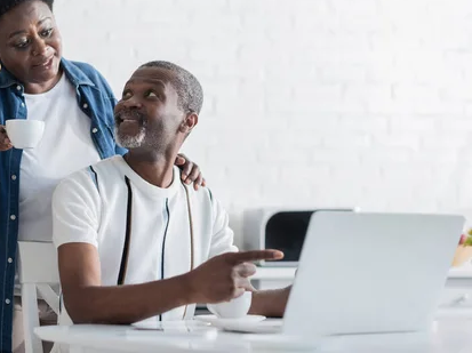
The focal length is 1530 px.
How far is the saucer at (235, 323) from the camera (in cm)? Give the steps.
Edges: (194, 318), (265, 319)
True size ≈ 13.6 cm
Size in the image = sqrt((265 - 194)^2 + (319 - 318)^2) = 71 px
Depth = focal length * true size / size in the image = 1530 * 13.6 / 71 = 293.1 cm
